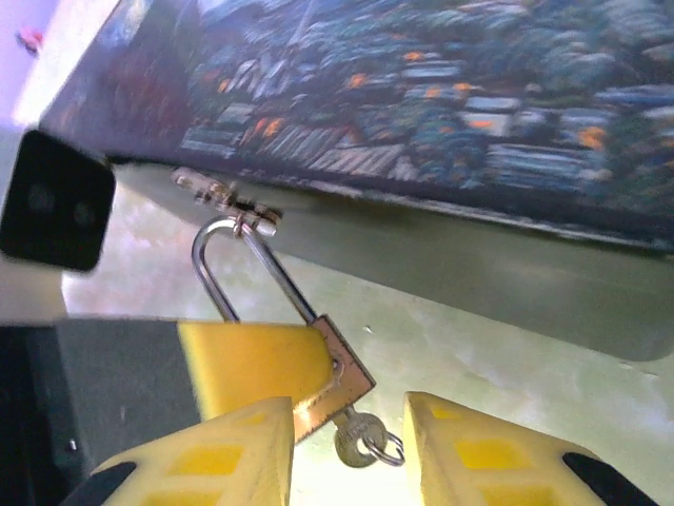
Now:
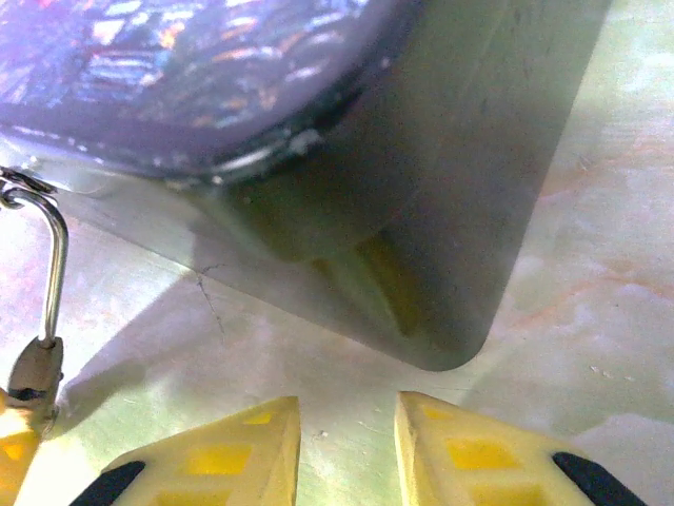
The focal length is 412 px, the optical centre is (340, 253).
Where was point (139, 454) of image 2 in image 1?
on the gripper
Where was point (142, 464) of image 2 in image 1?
on the gripper
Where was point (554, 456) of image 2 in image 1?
on the gripper
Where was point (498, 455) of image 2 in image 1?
on the gripper
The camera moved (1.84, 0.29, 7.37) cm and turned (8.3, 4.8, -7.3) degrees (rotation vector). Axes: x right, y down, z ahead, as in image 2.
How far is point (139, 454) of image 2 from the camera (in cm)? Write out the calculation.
Match in image 1: it moves with the camera, so can't triangulate
Depth ≈ 6.7 cm
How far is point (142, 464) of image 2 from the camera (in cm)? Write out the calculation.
Match in image 1: it moves with the camera, so can't triangulate
Depth ≈ 6.4 cm
